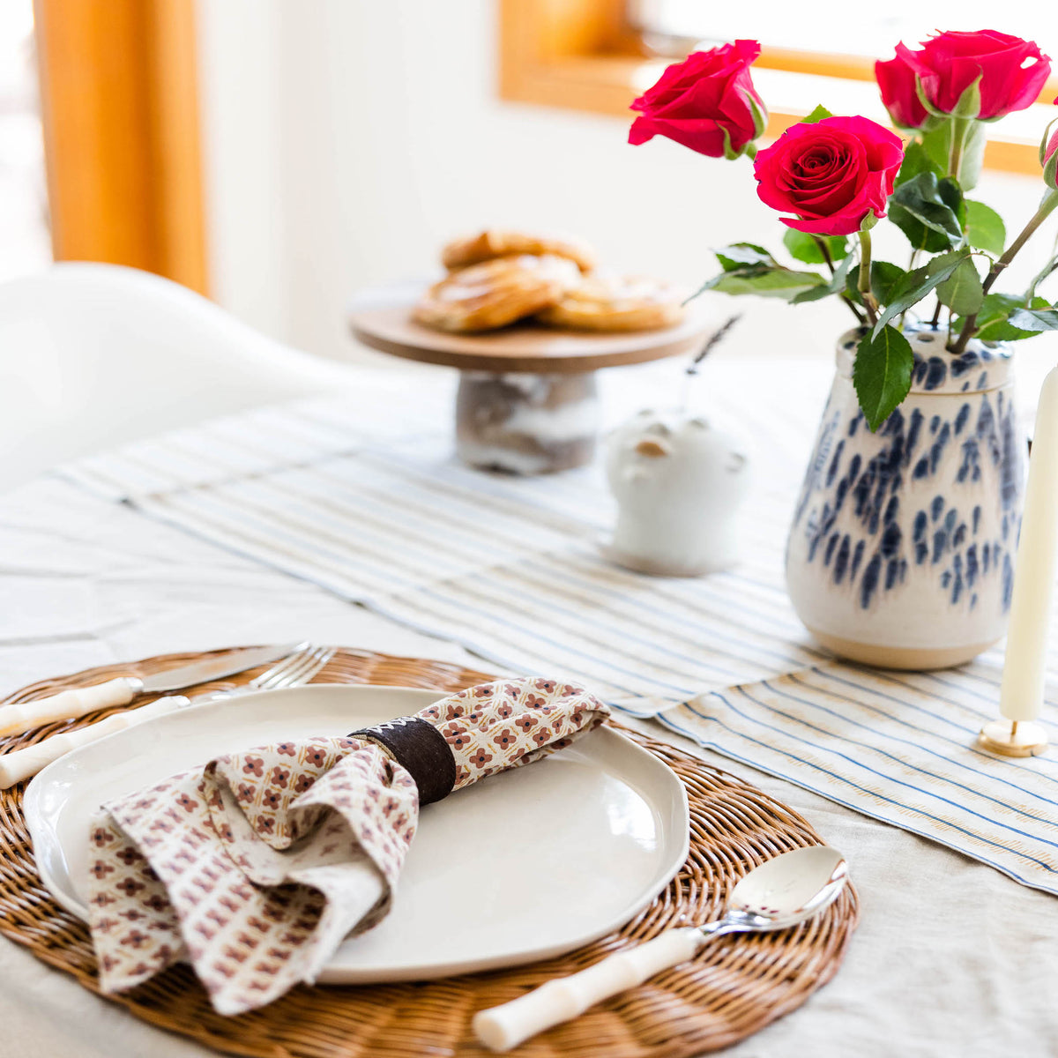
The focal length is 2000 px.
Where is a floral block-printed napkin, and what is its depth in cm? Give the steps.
Location: (296, 839)
Endpoints: (97, 945), (584, 691)
Size in the image = √((584 - 97)² + (945 - 691)²) = 549 px
True size ≈ 21.2 cm
Distance from the camera = focal length × true size / size in the image = 2000 × 21.2 / 549 = 77.2 cm
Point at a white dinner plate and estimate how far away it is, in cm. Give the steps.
Location: (462, 843)
Endpoints: (33, 779), (679, 864)
Size in the image = √((679 - 33)² + (864 - 779)²) = 652 px
True size ≈ 26.9 cm
Distance from the camera = focal length × true size / size in the image = 2000 × 26.9 / 652 = 82.5 cm
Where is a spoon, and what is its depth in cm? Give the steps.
Location: (631, 966)
Endpoints: (480, 1039), (845, 861)
Size in the image = √((845 - 480)² + (1039 - 861)²) = 406 px
True size ≈ 15.4 cm
Distance from the camera = focal length × true size / size in the image = 2000 × 15.4 / 406 = 75.9 cm
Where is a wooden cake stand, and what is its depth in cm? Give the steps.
Location: (517, 379)
Endpoints: (353, 331), (695, 347)
Size in the image = √((695 - 353)² + (347 - 331)²) = 342 px
True size ≈ 23.0 cm
Distance from the camera = focal length × true size / size in the image = 2000 × 23.0 / 342 = 134.5 cm
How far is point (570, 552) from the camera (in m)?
1.219
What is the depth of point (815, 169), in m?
0.895
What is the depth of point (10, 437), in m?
1.540
